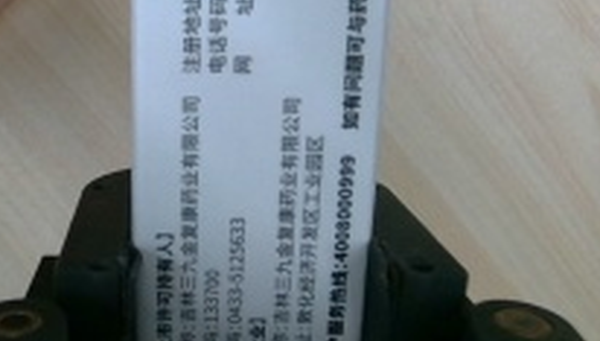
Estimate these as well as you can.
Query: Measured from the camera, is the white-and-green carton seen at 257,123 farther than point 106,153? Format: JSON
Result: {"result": false}
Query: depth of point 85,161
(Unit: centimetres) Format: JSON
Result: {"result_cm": 23.8}
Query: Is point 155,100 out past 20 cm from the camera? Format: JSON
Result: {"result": false}
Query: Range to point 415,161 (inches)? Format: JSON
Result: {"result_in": 10.4}
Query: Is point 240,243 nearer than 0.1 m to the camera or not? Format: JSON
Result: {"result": true}
